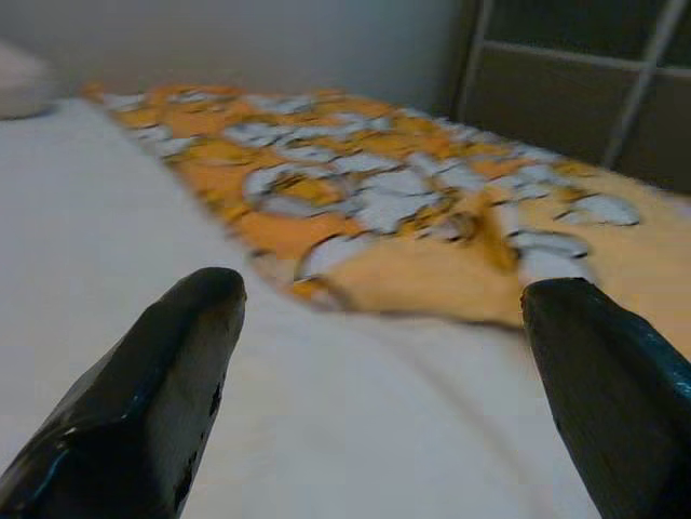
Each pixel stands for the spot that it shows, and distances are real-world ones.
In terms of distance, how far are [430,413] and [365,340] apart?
90 mm

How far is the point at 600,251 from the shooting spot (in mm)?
497

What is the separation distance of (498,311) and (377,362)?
144 mm

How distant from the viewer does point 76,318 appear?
0.383 metres

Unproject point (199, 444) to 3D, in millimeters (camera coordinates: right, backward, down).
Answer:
(-26, -79, 33)

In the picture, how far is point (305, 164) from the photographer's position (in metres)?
0.764

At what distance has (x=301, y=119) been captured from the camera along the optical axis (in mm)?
1038

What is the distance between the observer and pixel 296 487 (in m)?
0.279

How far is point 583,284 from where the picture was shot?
0.292 feet

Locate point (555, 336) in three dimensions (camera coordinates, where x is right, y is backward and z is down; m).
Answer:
(0.042, -0.088, 0.015)

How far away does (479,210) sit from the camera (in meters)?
0.528

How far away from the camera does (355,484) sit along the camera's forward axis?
0.936ft

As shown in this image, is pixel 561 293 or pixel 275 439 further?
pixel 275 439

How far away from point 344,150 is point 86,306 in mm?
580

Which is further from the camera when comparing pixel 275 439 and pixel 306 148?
pixel 306 148

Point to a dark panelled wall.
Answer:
(572, 87)

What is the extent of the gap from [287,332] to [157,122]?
0.668 m

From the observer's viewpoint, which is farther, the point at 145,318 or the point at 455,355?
the point at 455,355
